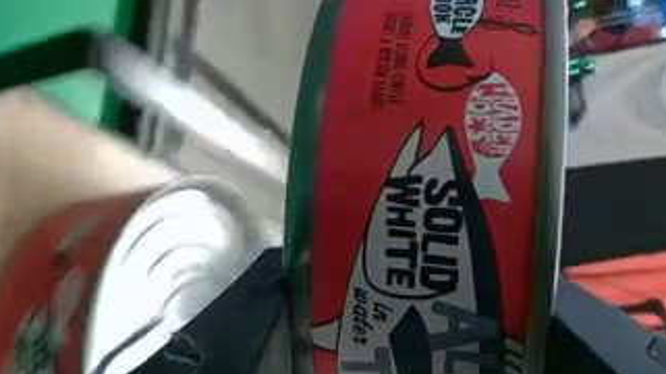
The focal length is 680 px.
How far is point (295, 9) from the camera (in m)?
2.784
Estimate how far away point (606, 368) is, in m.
0.067
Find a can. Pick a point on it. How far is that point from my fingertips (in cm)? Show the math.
Where the fingertips would meet: pixel (408, 284), depth ≈ 10.9 cm
Can: pixel (432, 104), depth ≈ 8.3 cm
Ahead = object depth - fingertip depth = 8.3 - 10.9 = -2.6 cm
Right of the fingertips ≈ 0.0 cm
Down from the fingertips ≈ -2.6 cm
Straight-line distance = √(ahead² + right² + down²) = √((-2.6)² + 0.0² + (-2.6)²) = 3.7 cm
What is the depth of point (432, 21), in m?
0.088
